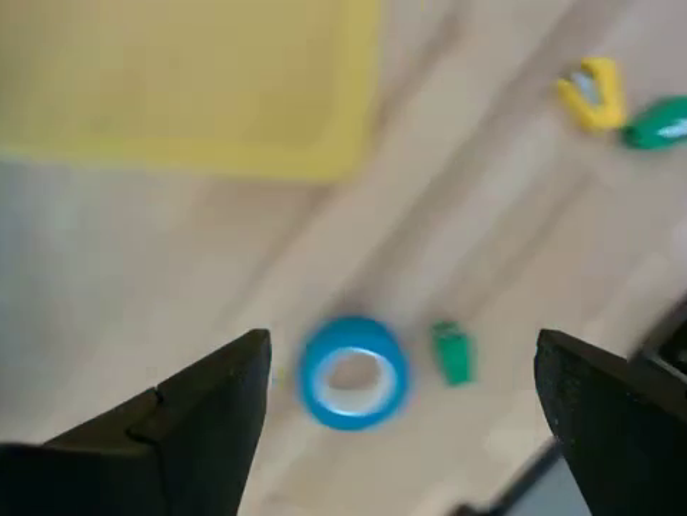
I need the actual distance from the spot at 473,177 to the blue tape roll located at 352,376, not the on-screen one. roughly 131 millimeters
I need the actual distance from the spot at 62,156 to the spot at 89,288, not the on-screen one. roughly 70 millimeters
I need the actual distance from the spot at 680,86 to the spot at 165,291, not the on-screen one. roughly 308 millimeters
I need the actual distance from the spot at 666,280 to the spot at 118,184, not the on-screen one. roughly 326 millimeters
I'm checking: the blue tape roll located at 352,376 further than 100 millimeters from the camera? yes
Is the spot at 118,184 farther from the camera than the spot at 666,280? no
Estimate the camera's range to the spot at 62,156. roughly 235 millimeters
